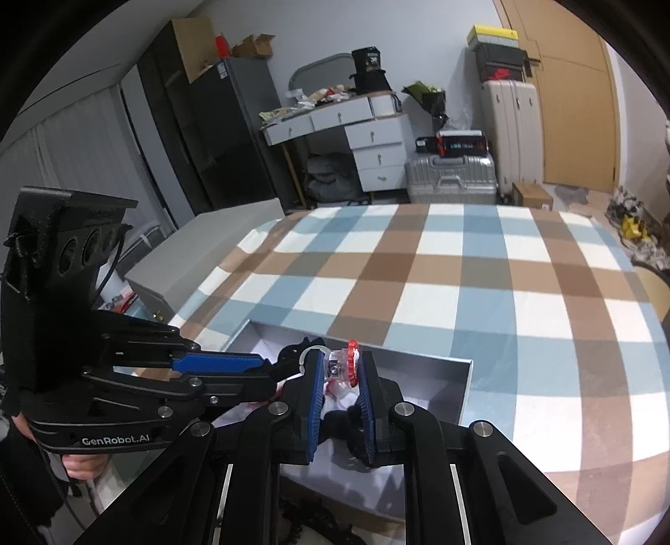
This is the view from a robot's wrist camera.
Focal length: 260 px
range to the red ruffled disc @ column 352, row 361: 11.6 cm
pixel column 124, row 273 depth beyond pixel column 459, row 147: 15.6 cm
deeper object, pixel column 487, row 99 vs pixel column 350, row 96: Pixel column 350, row 96
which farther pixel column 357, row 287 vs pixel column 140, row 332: Pixel column 357, row 287
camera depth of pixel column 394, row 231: 40.4 cm
